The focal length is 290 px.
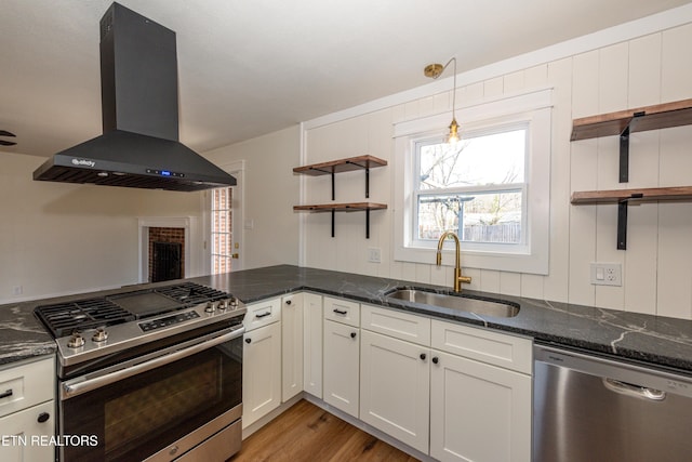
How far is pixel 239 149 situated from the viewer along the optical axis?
144 inches

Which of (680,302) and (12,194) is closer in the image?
(680,302)

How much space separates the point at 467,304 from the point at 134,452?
6.11 ft

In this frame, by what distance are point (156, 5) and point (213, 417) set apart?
2046 millimetres

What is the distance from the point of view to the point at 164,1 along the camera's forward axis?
4.42ft

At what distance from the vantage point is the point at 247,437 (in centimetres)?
183

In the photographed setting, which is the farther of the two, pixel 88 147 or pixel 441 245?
pixel 441 245

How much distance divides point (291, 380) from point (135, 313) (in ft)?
3.71

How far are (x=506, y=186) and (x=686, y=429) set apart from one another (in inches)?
52.1

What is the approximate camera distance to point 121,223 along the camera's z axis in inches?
219

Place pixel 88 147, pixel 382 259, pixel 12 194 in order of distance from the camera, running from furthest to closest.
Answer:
1. pixel 12 194
2. pixel 382 259
3. pixel 88 147

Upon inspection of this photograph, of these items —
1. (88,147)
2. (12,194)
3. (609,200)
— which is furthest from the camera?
(12,194)

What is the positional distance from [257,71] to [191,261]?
3.36 m

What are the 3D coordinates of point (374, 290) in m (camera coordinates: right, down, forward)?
(0.19, 0.40, 1.96)

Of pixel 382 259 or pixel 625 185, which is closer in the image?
pixel 625 185

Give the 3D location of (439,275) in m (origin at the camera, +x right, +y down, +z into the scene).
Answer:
(0.67, 0.32, 2.08)

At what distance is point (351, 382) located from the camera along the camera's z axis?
1.88 m

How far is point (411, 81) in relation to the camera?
82.3 inches

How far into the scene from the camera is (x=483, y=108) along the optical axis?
191cm

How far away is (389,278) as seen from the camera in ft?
7.60

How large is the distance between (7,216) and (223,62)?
5.01 m

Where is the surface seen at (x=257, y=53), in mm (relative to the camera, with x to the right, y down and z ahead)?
(-540, -1086, 1783)

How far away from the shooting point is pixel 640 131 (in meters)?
1.46
